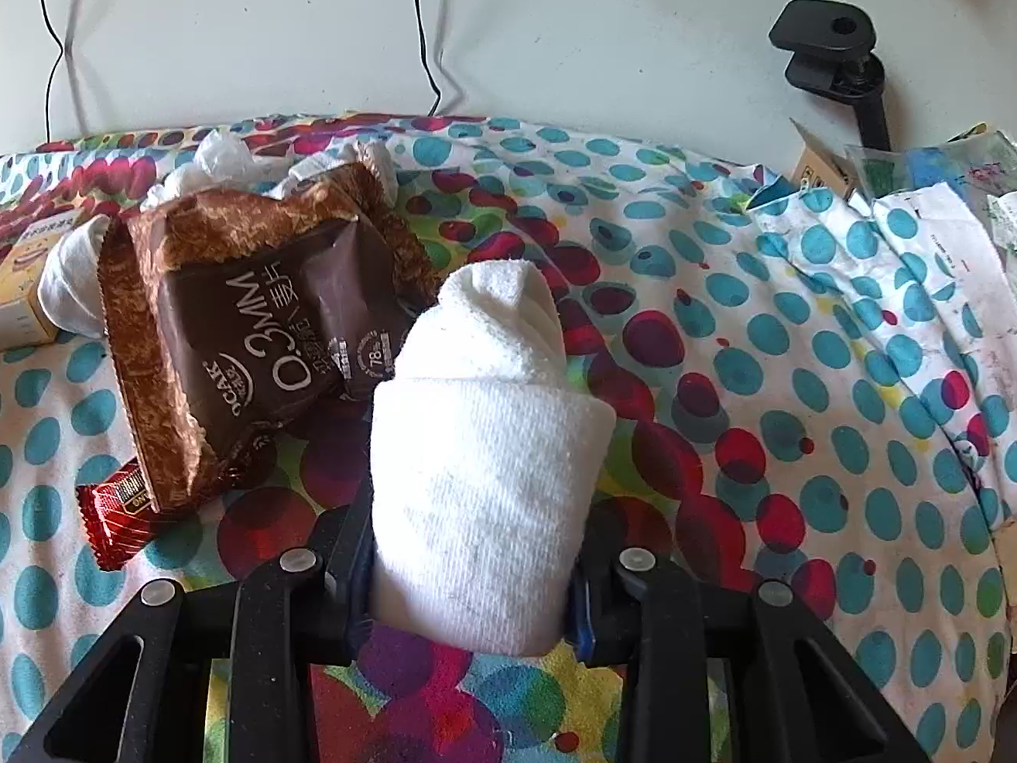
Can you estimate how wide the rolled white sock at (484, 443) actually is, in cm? The rolled white sock at (484, 443) is approximately 4.5 centimetres in width.
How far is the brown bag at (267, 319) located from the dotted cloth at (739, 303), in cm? The distance of the brown bag at (267, 319) from the dotted cloth at (739, 303) is about 20.5 centimetres.
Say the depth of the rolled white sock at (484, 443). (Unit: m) The camera is separated from the rolled white sock at (484, 443) by 0.081 metres.
